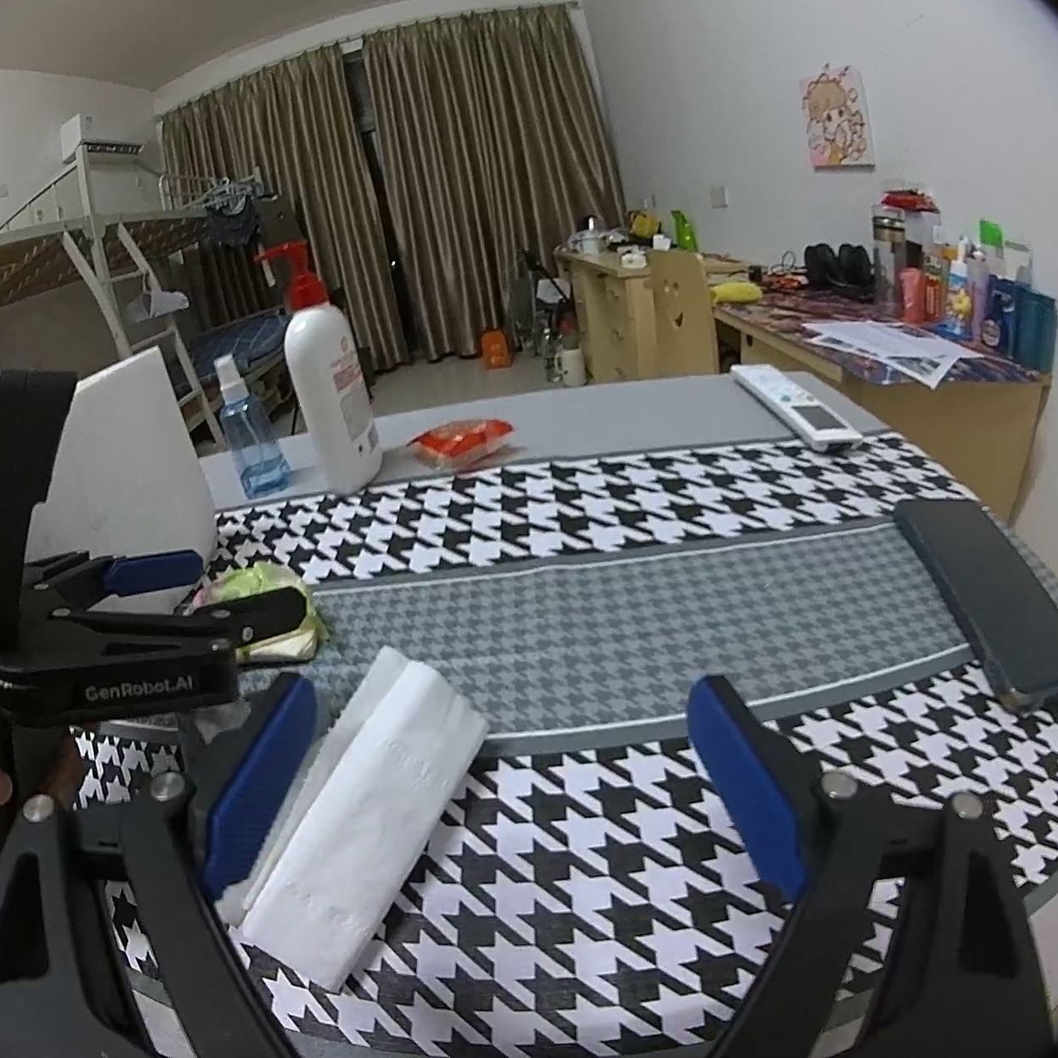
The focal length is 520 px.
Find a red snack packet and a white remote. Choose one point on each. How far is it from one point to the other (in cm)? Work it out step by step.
Red snack packet: pixel (455, 445), depth ~ 38.0 cm
White remote: pixel (768, 384), depth ~ 41.7 cm
Difference across the image ~ 29.1 cm
Depth difference = 41.7 - 38.0 = 3.7 cm
Distance = sqrt(difference across the image**2 + depth difference**2) = sqrt(29.1**2 + 3.7**2) = 29.3 cm
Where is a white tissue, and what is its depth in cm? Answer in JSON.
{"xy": [334, 881], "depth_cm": 12.7}
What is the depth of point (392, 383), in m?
3.395
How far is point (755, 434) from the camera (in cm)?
37.4
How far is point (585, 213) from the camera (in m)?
3.105
